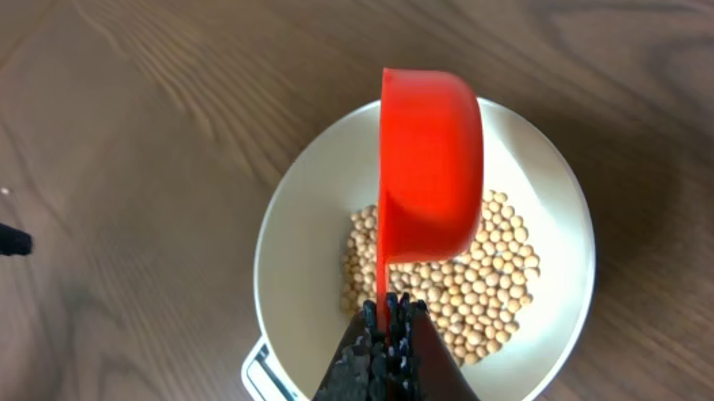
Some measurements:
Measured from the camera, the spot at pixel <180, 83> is 50 cm away.
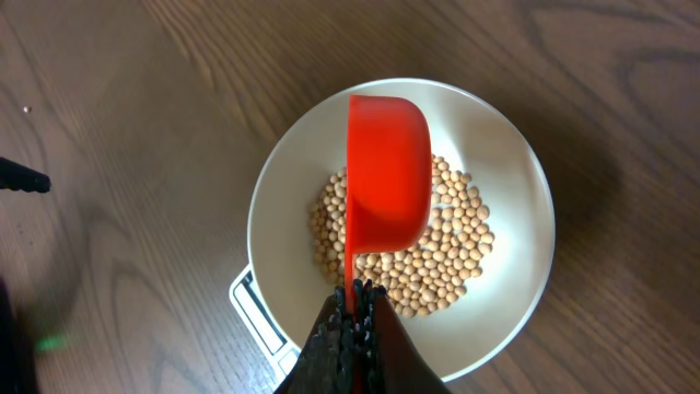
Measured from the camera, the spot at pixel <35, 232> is 45 cm away.
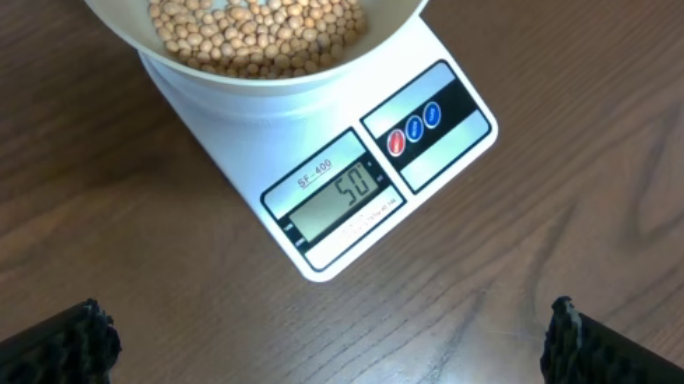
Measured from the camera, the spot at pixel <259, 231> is 27 cm away.
